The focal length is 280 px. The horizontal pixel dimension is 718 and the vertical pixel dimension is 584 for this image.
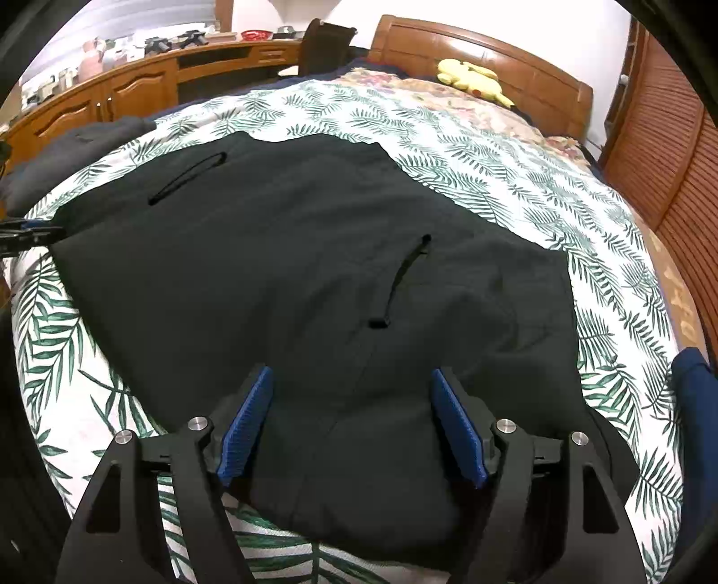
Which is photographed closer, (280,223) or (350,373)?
(350,373)

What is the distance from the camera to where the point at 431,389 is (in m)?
0.113

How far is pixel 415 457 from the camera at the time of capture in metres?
0.095

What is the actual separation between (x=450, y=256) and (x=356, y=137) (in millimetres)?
340

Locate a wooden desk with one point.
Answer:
(112, 95)

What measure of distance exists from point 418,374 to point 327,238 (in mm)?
98

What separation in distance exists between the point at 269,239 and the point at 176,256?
0.191ft

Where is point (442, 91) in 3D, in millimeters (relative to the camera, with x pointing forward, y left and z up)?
(1069, -466, 1060)

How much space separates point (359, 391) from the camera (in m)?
0.114

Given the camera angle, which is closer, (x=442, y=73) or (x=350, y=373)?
(x=350, y=373)

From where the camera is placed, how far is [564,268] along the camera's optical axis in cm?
21.7

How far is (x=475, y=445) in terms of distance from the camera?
66 mm

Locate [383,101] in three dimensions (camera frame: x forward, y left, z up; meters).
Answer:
(0.681, -0.097, 0.599)

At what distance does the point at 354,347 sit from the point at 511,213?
1.038 ft

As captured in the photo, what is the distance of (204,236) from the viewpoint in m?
0.150

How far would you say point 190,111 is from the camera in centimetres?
51.6

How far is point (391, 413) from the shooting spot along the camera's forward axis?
10.9 cm

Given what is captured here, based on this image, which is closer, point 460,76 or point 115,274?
point 115,274
